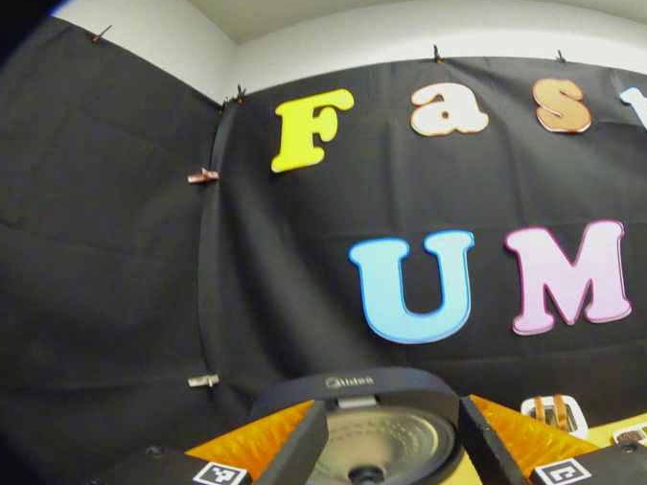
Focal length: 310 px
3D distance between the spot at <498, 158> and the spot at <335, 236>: 0.528 m
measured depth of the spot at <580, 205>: 0.599 m
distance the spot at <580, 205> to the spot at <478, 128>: 0.387 m
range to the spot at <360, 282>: 0.806 m
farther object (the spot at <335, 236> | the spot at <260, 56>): the spot at <260, 56>
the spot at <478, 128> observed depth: 0.757 m
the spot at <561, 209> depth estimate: 0.624 m
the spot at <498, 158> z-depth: 0.724 m
